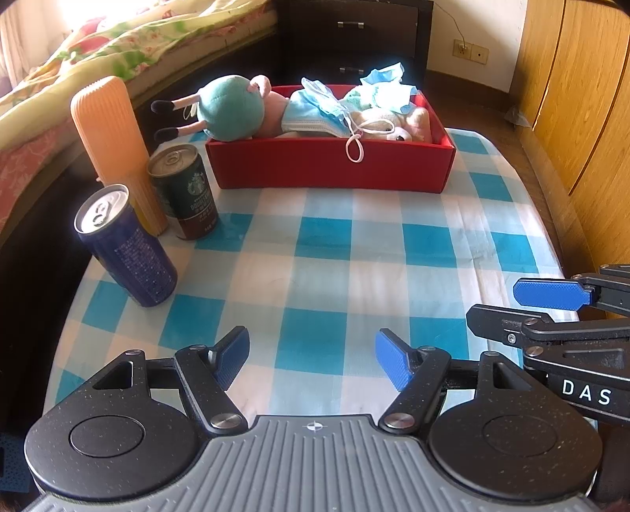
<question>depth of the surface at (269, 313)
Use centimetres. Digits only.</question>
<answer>25.0</answer>
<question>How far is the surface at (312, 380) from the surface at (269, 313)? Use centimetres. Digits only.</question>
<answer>6.9</answer>
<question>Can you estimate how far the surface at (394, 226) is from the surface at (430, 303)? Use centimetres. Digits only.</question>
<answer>9.6</answer>
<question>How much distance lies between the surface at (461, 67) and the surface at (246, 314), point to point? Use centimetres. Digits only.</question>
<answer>144.0</answer>
